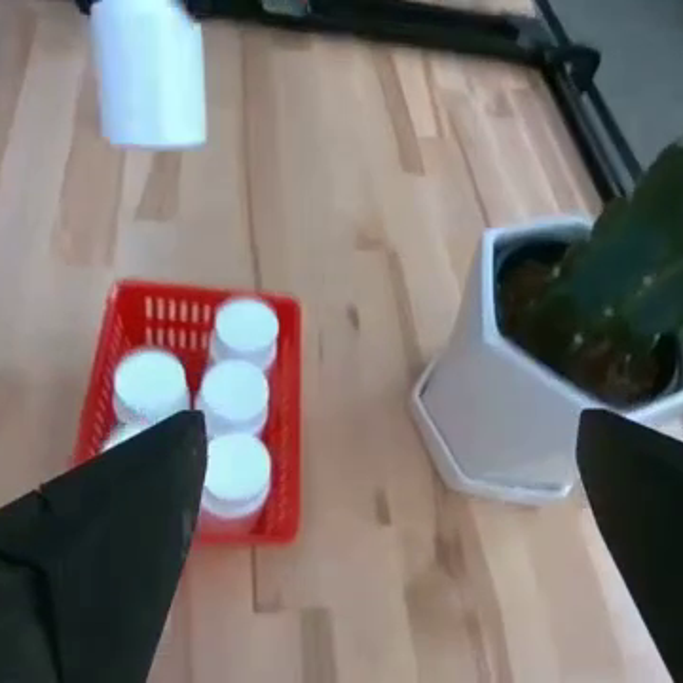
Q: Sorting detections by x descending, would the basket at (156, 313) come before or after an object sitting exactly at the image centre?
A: after
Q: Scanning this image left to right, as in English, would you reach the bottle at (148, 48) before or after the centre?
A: before
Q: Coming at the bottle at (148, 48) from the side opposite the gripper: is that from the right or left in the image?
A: left
